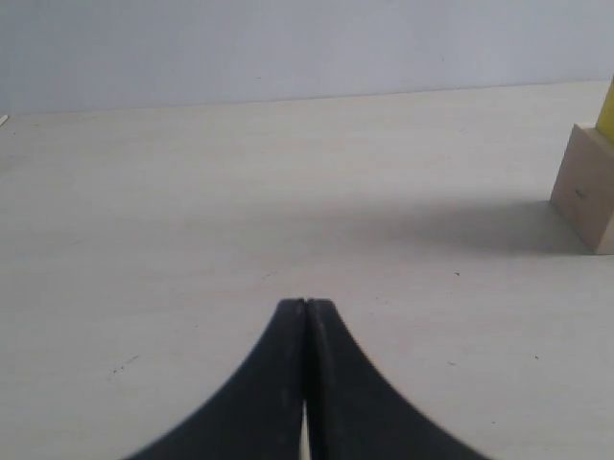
I want the depth gap: how far behind the point at (353, 402) is the point at (460, 118)? (in millimetres) Return JSON. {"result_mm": 524}
I want the depth gap: how far behind the point at (289, 176) is the point at (161, 120)? (in millimetres) Return JSON. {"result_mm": 126}
I want the depth gap: how far behind the point at (138, 328) is the point at (462, 71)? (in millimetres) Return JSON. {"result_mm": 318}
Camera-to-point at (176, 156) range? (in millimetres) Return JSON. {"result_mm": 544}
how far is the point at (289, 176) from the point at (462, 71) in real life
(in millimetres) Return JSON. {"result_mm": 323}
Give me the direct distance from the point at (161, 120) to the point at (353, 402). (in millimetres) Return JSON. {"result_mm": 605}
